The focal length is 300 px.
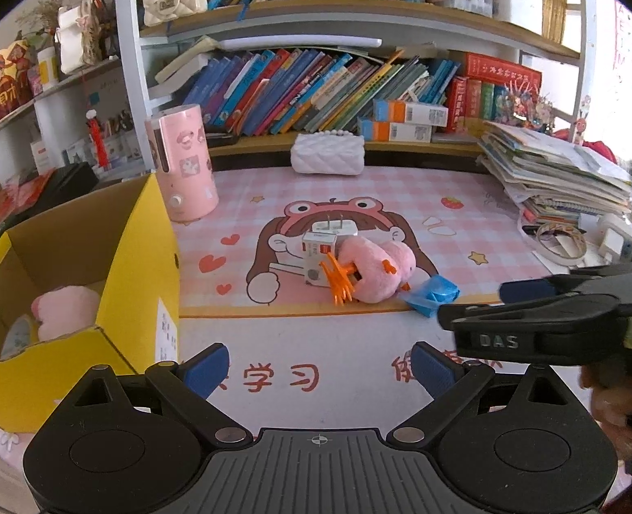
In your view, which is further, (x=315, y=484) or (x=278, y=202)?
(x=278, y=202)

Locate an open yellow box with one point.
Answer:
(129, 252)

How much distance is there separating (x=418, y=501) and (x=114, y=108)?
107.0cm

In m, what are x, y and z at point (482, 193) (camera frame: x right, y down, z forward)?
(0.288, -0.114, 0.464)

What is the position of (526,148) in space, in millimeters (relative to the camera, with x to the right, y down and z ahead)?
(296, -159, 334)

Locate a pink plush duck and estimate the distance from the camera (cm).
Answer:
(377,273), 25.0 cm

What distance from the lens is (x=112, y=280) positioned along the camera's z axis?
0.15 metres

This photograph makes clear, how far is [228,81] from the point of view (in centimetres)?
53.3

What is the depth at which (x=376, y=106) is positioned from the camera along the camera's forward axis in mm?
515

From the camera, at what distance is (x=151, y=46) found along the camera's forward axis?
46.1 centimetres

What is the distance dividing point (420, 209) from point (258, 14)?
49.5 cm

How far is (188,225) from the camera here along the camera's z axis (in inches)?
16.12

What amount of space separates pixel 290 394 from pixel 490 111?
731 mm

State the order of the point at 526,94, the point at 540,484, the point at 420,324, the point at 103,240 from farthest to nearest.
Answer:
the point at 526,94 → the point at 103,240 → the point at 420,324 → the point at 540,484

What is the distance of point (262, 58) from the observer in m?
0.50

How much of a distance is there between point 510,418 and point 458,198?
45.2cm

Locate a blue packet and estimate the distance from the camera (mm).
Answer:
(432, 295), 253 mm

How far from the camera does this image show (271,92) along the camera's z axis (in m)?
0.55

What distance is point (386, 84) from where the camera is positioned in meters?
0.53

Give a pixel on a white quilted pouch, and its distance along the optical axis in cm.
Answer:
(328, 154), 47.5 cm

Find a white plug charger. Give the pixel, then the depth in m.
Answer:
(332, 227), 0.297 m

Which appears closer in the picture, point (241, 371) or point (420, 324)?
point (241, 371)

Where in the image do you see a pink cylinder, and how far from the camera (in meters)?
(184, 163), 0.365 meters
